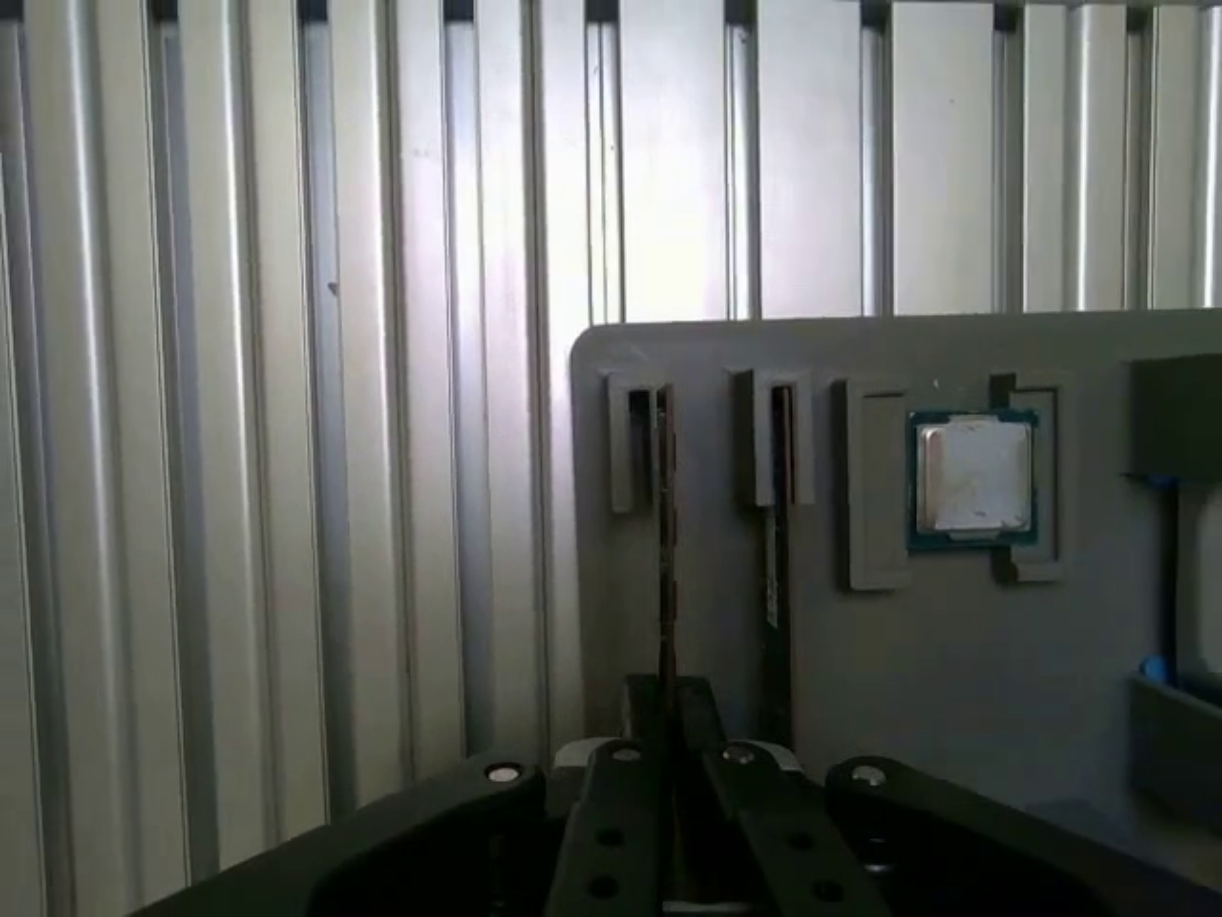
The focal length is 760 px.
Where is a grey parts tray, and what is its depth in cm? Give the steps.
Location: (978, 667)
Edges: (577, 509), (1165, 577)
Span in the image = √((1165 - 577)² + (577 - 509)²) = 592 px
Physical span ≈ 17.1 cm
Depth = focal length × physical span / span in the image = 760 × 17.1 / 592 = 22.0 cm
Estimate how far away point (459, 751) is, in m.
0.215
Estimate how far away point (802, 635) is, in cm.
21.2
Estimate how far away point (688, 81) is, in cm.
21.1
